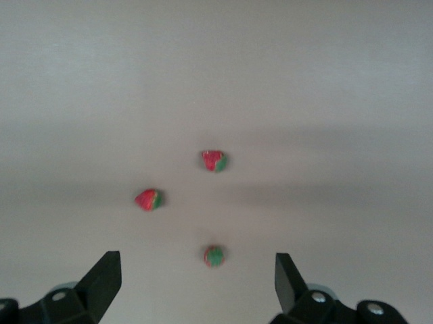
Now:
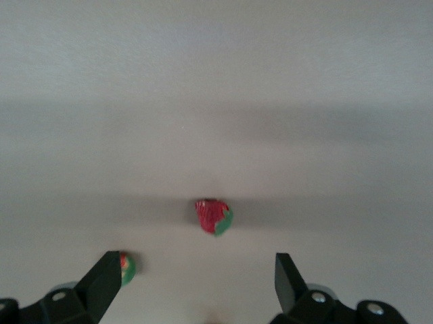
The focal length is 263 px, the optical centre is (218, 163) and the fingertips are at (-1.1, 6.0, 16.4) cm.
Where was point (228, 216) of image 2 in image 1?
[223, 159]
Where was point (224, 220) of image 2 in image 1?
[220, 161]
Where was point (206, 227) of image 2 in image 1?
[209, 165]
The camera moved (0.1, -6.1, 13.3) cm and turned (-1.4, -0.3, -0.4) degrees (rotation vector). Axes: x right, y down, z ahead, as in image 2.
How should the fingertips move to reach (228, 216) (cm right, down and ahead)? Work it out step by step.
Match in image 1: (223, 159)
Lens distortion: small
Without the rotation = (223, 159) rotated by (1.4, 0.3, 0.4) degrees = (224, 153)
Shift in y = 153 − 216 = -63 px
Pixels from centre = 153 − 163 = -10 px
Depth = (focal length × move down − pixels from centre × move ahead) / shift = (263 × (-6.1) − (-10) × 13.3) / (-63) = (-1604.3 − (-133)) / (-63) = -1471.3 / (-63) = 23.4 cm
Right of the camera = (x − centre x) × depth / focal length = (228 − 218) × 23.4 / 263 = 0.9 cm
Down from the camera = (y − centre y) × depth / focal length = (216 − 163) × 23.4 / 263 = 4.7 cm
From the fingertips = (right, down, depth) − fingertips = (0.9, 4.7, 23.4) − (-1.1, 6.0, 16.4) = (2.0, -1.3, 7.0) cm
Would closing now pinch that exact spot? no
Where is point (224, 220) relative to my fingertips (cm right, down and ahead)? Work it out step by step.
Match in image 1: (220, 161)
Lens distortion: small
Without the rotation = (220, 161) rotated by (1.4, 0.3, 0.4) degrees = (221, 155)
Shift in y = 155 − 220 = -65 px
Pixels from centre = 155 − 163 = -8 px
Depth = (focal length × move down − pixels from centre × move ahead) / shift = (263 × (-6.1) − (-8) × 13.3) / (-65) = (-1604.3 − (-106.4)) / (-65) = -1497.9 / (-65) = 23.0 cm
Right of the camera = (x − centre x) × depth / focal length = (224 − 218) × 23.0 / 263 = 0.5 cm
Down from the camera = (y − centre y) × depth / focal length = (220 − 163) × 23.0 / 263 = 5.0 cm
From the fingertips = (right, down, depth) − fingertips = (0.5, 5.0, 23.0) − (-1.1, 6.0, 16.4) = (1.6, -1.0, 6.6) cm
Would closing now pinch that exact spot? no
